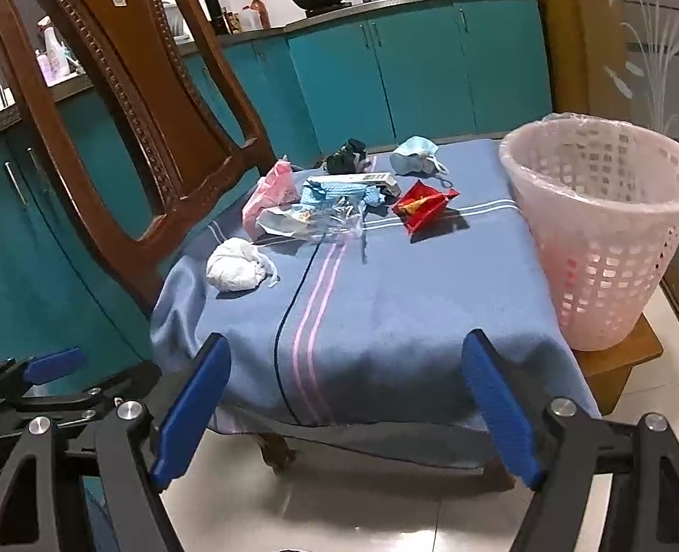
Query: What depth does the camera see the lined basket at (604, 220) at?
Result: 10 in
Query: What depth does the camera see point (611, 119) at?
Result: 33 in
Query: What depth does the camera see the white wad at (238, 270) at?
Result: 15 in
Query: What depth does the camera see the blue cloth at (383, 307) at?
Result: 12 in
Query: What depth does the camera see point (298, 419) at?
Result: 13 in
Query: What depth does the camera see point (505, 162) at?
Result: 14 in
